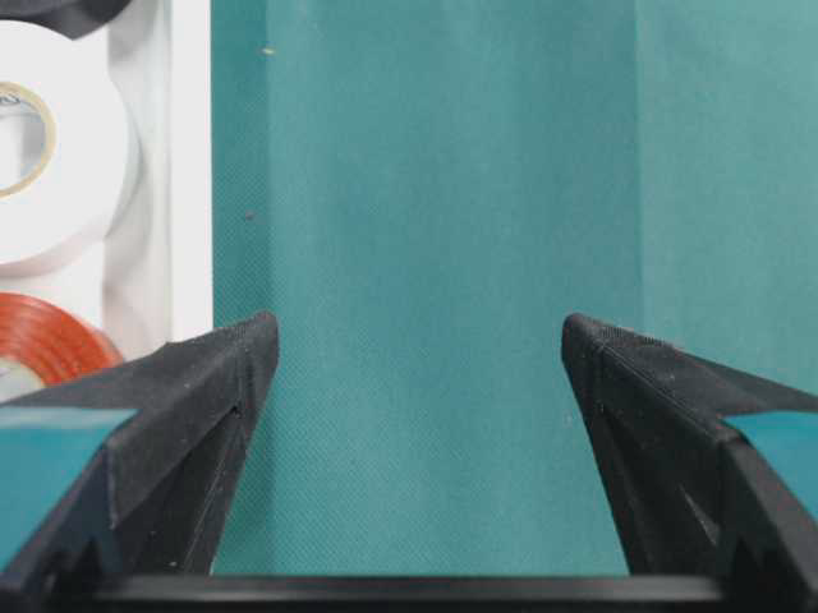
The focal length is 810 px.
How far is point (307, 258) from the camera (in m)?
0.26
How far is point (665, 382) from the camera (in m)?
0.11
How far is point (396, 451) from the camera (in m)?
0.25
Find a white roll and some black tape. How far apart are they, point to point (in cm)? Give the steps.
White roll: pixel (64, 203), depth ≈ 23.6 cm
Black tape: pixel (74, 19), depth ≈ 25.6 cm
Difference across the image ≈ 6.1 cm
Depth difference = 25.6 − 23.6 = 2.0 cm
Distance = √(difference across the image² + depth difference²) = √(6.1² + 2.0²) = 6.4 cm
